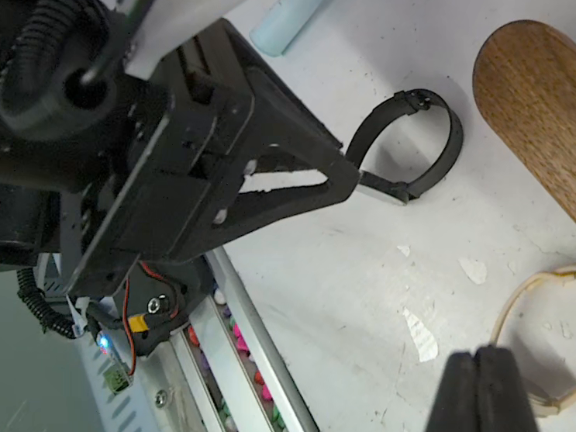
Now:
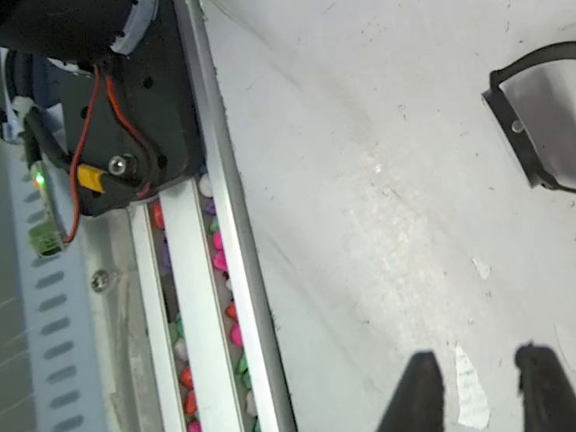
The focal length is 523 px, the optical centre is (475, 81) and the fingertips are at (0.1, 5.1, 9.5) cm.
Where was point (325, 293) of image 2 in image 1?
[312, 322]
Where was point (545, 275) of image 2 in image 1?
[442, 232]
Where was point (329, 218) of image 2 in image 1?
[301, 270]
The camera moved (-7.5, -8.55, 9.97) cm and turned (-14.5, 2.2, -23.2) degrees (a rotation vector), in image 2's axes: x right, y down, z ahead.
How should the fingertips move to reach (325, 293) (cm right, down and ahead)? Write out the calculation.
Match in image 1: (312, 322)
Lens distortion: small
Corrected for the turn = (312, 322) rotated by (14.5, -2.2, 23.2) degrees = (248, 100)
Shift in y = 100 - 293 = -193 px
Pixels from centre = 100 - 81 = 19 px
Depth = (focal length × move down - pixels from centre × move ahead) / shift = (523 × (-8.55) - 19 × 9.97) / (-193) = (-4471.65 - 189.43) / (-193) = -4661.08 / (-193) = 24.2 cm
Right of the camera ≈ -6.9 cm
Down from the camera ≈ 9.1 cm
From the fingertips = (right, down, depth) - fingertips = (-6.9, 9.1, 24.2) - (0.1, 5.1, 9.5) = (-7.0, 4.0, 14.7) cm
Between the fingers? no
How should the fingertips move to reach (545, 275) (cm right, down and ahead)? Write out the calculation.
Match in image 1: (442, 232)
Lens distortion: small
Corrected for the turn = (442, 232) rotated by (14.5, -2.2, 23.2) degrees = (395, 71)
Shift in y = 71 - 275 = -204 px
Pixels from centre = 71 - 81 = -10 px
Depth = (focal length × move down - pixels from centre × move ahead) / shift = (523 × (-8.55) - (-10) × 9.97) / (-204) = (-4471.65 - (-99.7)) / (-204) = -4371.95 / (-204) = 21.4 cm
Right of the camera ≈ 2.9 cm
Down from the camera ≈ 7.4 cm
From the fingertips = (right, down, depth) - fingertips = (2.9, 7.4, 21.4) - (0.1, 5.1, 9.5) = (2.8, 2.3, 11.9) cm
Between the fingers? no
